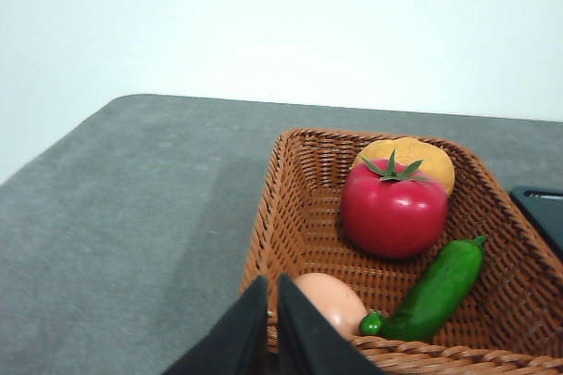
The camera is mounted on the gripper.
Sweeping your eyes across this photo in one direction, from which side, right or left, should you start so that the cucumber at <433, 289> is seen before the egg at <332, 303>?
right
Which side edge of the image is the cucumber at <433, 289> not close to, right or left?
left
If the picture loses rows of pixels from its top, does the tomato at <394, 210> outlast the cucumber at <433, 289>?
no
